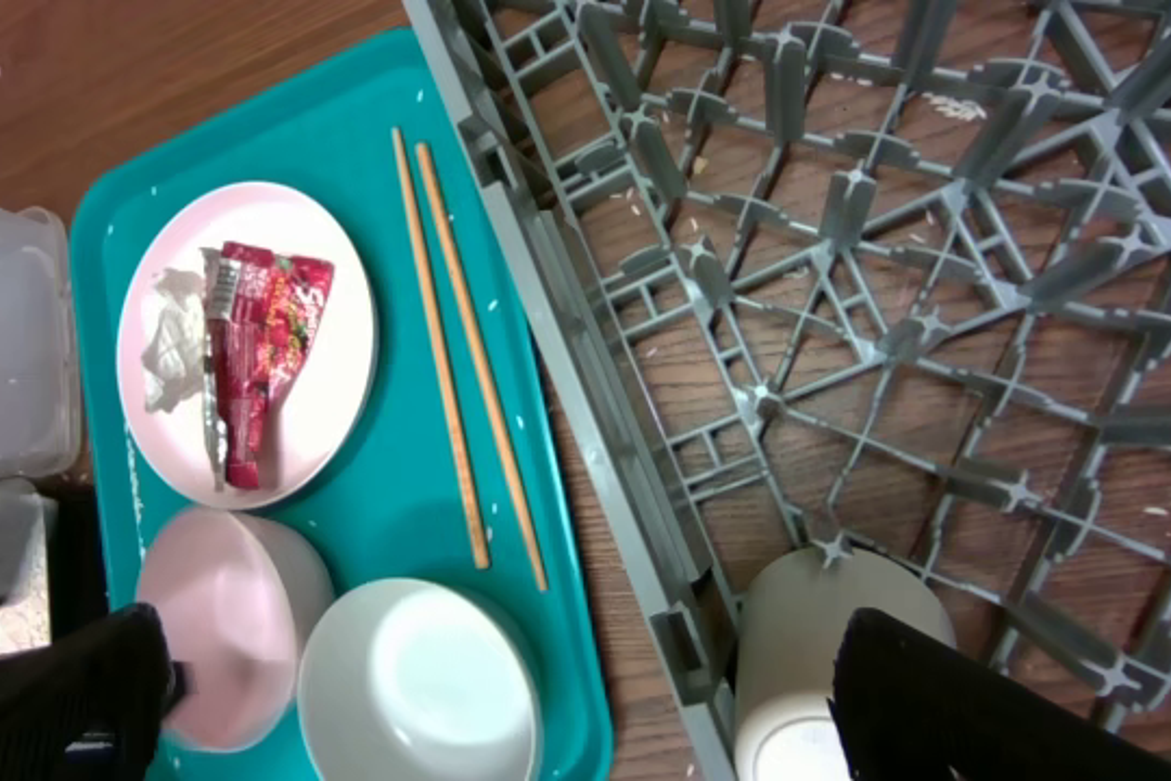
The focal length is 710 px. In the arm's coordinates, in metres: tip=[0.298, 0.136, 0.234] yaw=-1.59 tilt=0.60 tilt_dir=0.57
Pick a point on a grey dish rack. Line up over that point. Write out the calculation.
Grey dish rack: pixel (1120, 118)
Going straight down, the gripper lands at: (676, 509)
Error right in the picture: about 0.154 m
Error up in the picture: about 0.144 m
Picture right, in the arm's axes = (cos(yaw), sin(yaw)) = (cos(-1.59), sin(-1.59)) = (-0.019, -1.000)
Picture up, in the arm's axes = (-sin(yaw), cos(yaw)) = (1.000, -0.019)
Move = error right * picture right + error up * picture up = 0.154 * (-0.019, -1.000) + 0.144 * (1.000, -0.019) = (0.141, -0.157) m
Goal = tip + move = (0.298, 0.136) + (0.141, -0.157) = (0.439, -0.021) m
Length of the move = sqrt(0.141^2 + (-0.157)^2) = 0.211 m
Lined up to begin with (within 0.02 m)? 0.211 >= 0.02, so no
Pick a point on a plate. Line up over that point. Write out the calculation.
Plate: pixel (252, 213)
Going straight down, the gripper lands at: (676, 509)
Error right in the picture: about -0.251 m
Error up in the picture: about 0.157 m
Picture right, in the arm's axes = (cos(yaw), sin(yaw)) = (cos(-1.59), sin(-1.59)) = (-0.019, -1.000)
Picture up, in the arm's axes = (-sin(yaw), cos(yaw)) = (1.000, -0.019)
Move = error right * picture right + error up * picture up = -0.251 * (-0.019, -1.000) + 0.157 * (1.000, -0.019) = (0.162, 0.248) m
Goal = tip + move = (0.298, 0.136) + (0.162, 0.248) = (0.460, 0.384) m
Length of the move = sqrt(0.162^2 + 0.248^2) = 0.296 m
Lined up to begin with (within 0.02 m)? 0.296 >= 0.02, so no
